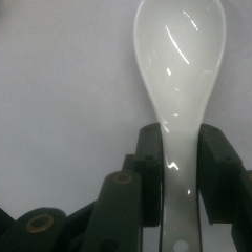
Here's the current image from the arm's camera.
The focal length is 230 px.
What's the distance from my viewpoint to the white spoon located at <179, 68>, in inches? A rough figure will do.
Roughly 3 in.
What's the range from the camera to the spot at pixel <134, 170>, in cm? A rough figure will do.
Somewhere near 7 cm.
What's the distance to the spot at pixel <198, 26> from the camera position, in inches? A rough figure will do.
Around 4 in.
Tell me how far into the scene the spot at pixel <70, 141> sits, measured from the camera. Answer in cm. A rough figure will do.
14 cm, roughly.
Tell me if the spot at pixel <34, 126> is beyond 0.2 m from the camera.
No.
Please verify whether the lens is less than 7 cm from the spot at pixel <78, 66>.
No.
